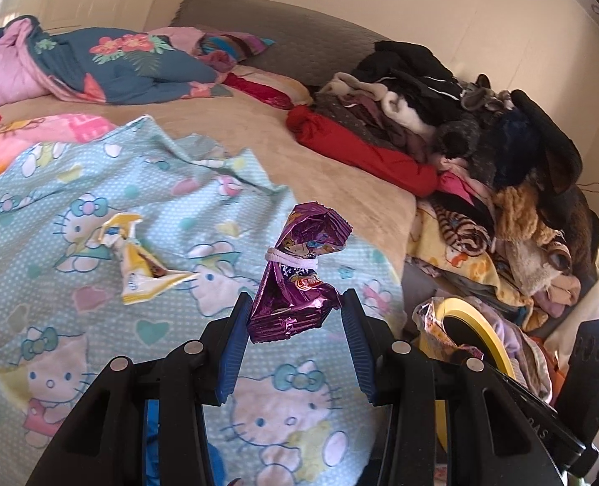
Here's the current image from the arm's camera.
[request] Kindly provide the distance between the Hello Kitty blanket at column 86, row 307 and the red garment at column 357, row 149.
[reply] 74.1 cm
[request] What's the difference between how far the Hello Kitty blanket at column 86, row 307 is and how far the purple foil snack bag at column 294, row 282 is from the camera?
[reply] 3.3 cm
[request] Pixel column 392, row 359 vs the floral quilt at column 128, row 66, which is nearer the lens?
[reply] Pixel column 392, row 359
